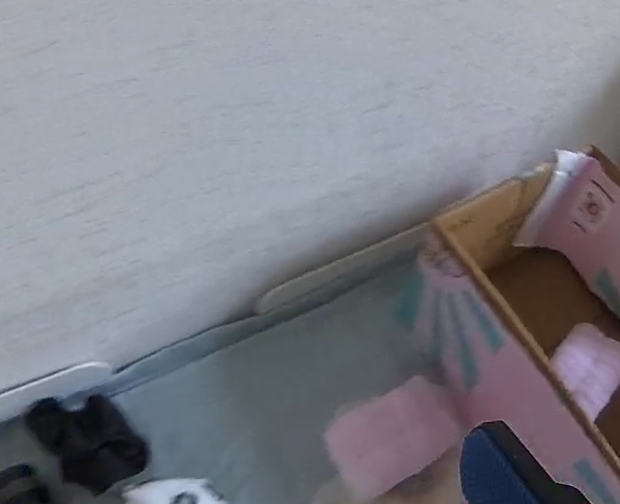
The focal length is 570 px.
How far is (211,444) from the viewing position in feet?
1.092

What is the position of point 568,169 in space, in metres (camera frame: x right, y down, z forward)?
(0.192, -0.061, 0.386)

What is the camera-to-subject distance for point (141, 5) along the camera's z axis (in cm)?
18.6

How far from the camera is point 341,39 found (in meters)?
0.245

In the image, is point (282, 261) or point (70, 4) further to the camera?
point (282, 261)

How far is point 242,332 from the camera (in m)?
0.371

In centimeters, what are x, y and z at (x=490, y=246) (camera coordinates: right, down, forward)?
(13.1, -0.5, 39.8)

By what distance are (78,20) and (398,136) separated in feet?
0.620

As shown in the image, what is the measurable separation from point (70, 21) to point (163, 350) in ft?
0.729

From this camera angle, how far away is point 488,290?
0.296 meters

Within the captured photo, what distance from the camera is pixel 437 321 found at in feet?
1.152

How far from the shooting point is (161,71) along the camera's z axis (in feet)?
0.691

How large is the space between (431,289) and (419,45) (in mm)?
148

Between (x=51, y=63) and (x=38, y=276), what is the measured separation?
0.366 ft

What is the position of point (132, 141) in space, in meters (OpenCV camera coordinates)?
(-0.073, -0.047, 0.227)

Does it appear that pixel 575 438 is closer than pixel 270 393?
Yes

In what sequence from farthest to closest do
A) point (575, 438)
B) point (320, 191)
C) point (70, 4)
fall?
1. point (320, 191)
2. point (575, 438)
3. point (70, 4)

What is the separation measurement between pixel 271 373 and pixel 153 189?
16.5 centimetres

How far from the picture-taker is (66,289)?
26.6cm

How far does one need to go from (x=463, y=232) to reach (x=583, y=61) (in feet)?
0.533

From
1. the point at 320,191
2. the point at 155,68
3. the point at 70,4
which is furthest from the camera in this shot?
the point at 320,191

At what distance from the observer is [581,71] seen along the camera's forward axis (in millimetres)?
371

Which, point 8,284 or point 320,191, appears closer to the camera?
point 8,284
